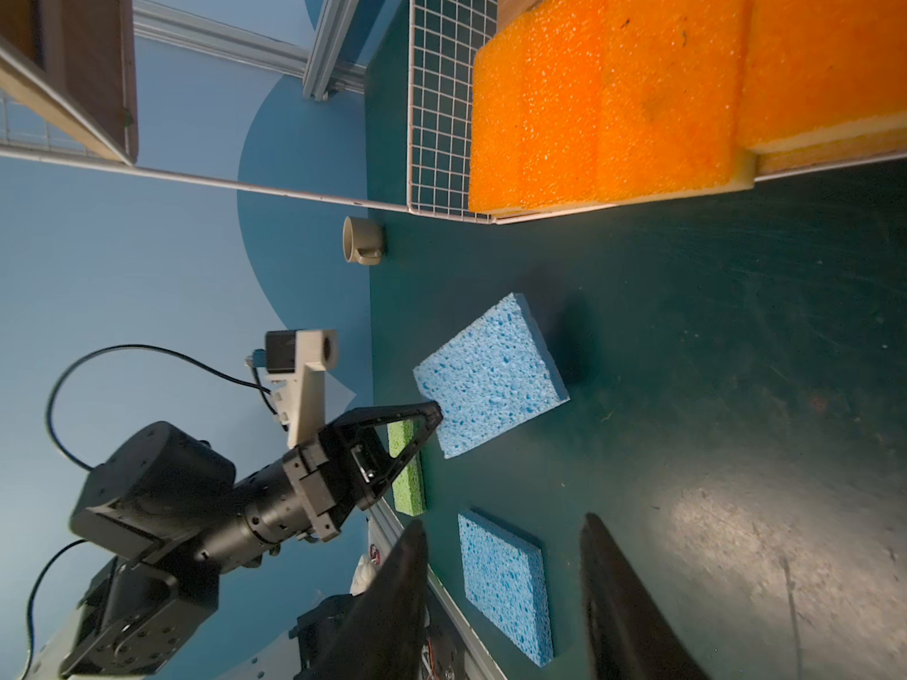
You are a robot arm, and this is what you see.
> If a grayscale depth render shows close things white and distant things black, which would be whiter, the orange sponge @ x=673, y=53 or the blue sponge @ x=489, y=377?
the orange sponge
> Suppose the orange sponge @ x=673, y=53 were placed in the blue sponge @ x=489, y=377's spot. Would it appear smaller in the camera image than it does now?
yes
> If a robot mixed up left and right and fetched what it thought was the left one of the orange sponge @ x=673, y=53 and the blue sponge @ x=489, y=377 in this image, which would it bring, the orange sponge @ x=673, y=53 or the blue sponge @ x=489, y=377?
the orange sponge
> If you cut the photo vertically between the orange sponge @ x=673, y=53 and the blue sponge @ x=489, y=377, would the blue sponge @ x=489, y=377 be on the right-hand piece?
no
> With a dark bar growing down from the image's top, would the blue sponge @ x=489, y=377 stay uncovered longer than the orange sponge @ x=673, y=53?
yes
